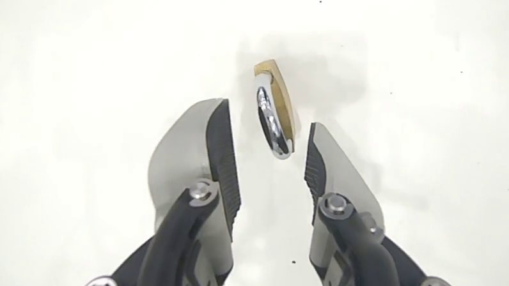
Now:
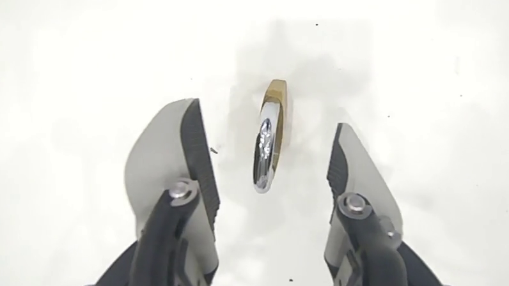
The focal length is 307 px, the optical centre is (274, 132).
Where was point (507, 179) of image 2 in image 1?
[508, 160]
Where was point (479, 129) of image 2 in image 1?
[480, 110]
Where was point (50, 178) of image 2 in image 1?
[58, 161]
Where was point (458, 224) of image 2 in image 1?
[461, 206]
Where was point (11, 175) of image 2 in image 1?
[18, 159]
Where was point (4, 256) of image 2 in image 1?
[8, 243]
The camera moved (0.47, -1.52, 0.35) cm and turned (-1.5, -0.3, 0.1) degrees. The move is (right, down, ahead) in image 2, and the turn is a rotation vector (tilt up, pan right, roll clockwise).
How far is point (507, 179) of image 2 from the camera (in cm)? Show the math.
Same point in image 1: (508, 160)
Lens distortion: too large to triangulate
Depth by eye ≈ 16.9 cm
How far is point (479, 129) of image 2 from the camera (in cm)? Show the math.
Same point in image 1: (480, 110)
Lens distortion: small
With the camera's turn undone = (480, 110) rotated by (1.5, 0.3, -0.1) degrees = (483, 101)
Disparity in y = 101 - 129 = -28 px
Pixels from centre = 101 - 132 = -31 px
Depth = (focal length × move down - pixels from centre × move ahead) / disparity = (307 × (-1.52) - (-31) × 0.35) / (-28) = (-466.64 - (-10.85)) / (-28) = -455.79 / (-28) = 16.3 cm
